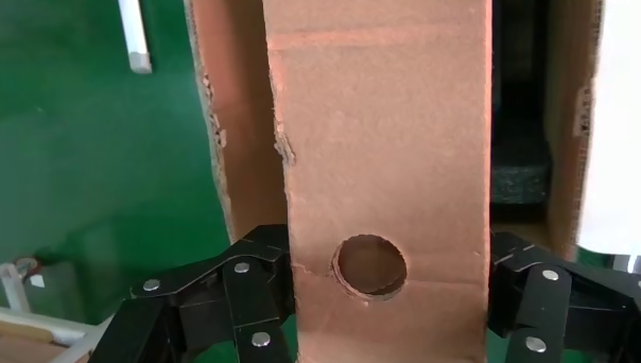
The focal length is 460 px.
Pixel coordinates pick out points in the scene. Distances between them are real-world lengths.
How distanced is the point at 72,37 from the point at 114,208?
57.9 centimetres

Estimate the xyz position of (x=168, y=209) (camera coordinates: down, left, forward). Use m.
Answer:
(0.096, 0.514, 1.571)

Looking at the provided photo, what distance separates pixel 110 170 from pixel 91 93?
26.0 centimetres

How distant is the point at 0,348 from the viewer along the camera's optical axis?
129.4 cm

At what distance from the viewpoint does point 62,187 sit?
1.708m

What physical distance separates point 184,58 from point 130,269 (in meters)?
0.854

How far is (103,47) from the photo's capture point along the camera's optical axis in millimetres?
1427

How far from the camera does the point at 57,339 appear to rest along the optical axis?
131.3cm

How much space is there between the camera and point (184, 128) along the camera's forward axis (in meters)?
1.434

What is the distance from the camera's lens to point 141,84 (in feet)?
4.685

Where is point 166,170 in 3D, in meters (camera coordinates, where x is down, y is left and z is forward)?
(-0.035, 0.501, 1.516)

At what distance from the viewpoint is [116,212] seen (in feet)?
5.456

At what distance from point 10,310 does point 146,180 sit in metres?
0.568

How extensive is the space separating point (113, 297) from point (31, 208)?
465 millimetres

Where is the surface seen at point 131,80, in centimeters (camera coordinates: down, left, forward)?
(-31.0, 58.0, 143.8)

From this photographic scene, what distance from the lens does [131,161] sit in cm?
155.3

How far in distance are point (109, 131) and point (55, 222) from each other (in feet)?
1.732

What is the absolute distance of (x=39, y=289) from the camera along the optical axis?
198.5 centimetres
